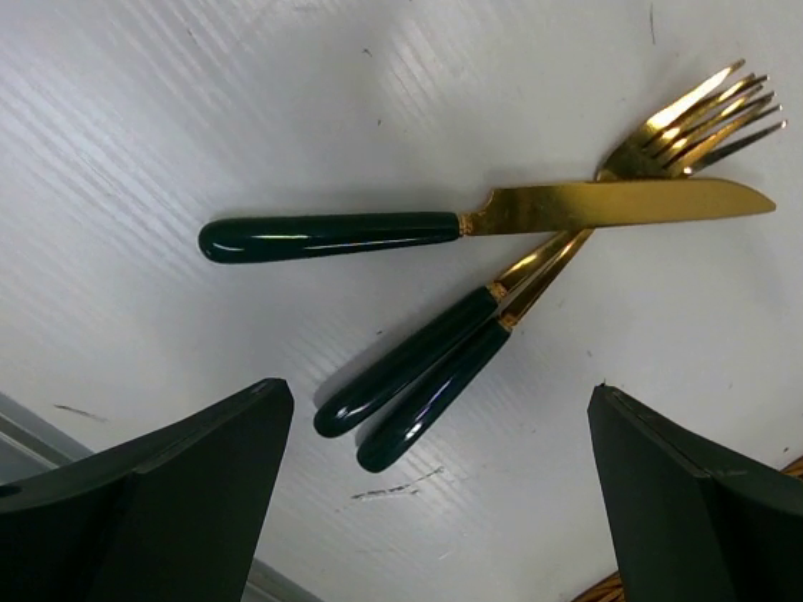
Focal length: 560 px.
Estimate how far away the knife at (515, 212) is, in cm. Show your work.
Physical span ≈ 18.9 cm
Edges: (199, 243), (753, 189)
Span in the image = √((753 − 199)² + (243 − 189)²) = 557 px
Distance = focal length × physical span ÷ span in the image = 560 × 18.9 ÷ 557 = 19.0 cm
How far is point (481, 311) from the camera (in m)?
0.201
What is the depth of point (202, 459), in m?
0.102
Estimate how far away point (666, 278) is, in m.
0.217
